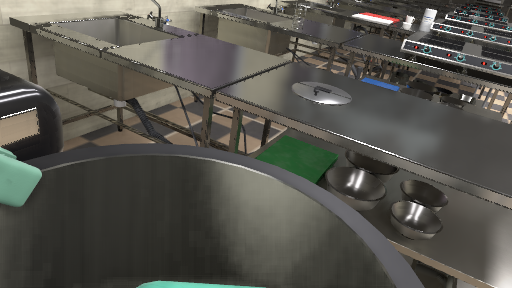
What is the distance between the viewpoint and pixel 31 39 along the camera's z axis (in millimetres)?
1953

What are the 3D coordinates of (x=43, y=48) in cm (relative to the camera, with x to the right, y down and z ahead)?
(-123.9, -55.7, 217.1)

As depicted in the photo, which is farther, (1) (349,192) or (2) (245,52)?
(2) (245,52)

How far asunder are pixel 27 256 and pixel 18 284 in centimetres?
2.0

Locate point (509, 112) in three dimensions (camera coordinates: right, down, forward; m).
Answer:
(3.204, -0.398, 4.705)

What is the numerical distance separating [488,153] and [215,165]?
1258 mm

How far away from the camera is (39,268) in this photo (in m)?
0.247

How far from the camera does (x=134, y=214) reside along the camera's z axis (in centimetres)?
27.5

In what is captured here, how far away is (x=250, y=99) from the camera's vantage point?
1350 mm

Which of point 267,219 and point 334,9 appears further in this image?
point 334,9

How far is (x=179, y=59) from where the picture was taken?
1.661 meters

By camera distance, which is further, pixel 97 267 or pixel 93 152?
pixel 97 267

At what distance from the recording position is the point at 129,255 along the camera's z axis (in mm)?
291

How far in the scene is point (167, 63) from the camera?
158.3 cm

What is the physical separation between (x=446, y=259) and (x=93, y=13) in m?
2.228

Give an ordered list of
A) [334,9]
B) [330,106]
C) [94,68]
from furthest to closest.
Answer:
[334,9]
[94,68]
[330,106]

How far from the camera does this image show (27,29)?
1833 millimetres

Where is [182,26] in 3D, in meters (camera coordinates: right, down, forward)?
(-0.621, -0.993, 3.144)

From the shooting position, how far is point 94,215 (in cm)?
26.0

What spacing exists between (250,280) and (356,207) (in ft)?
3.612

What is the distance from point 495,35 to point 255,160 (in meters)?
3.983

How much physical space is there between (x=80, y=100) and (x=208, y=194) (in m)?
2.544

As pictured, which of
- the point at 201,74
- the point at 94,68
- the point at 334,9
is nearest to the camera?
the point at 201,74
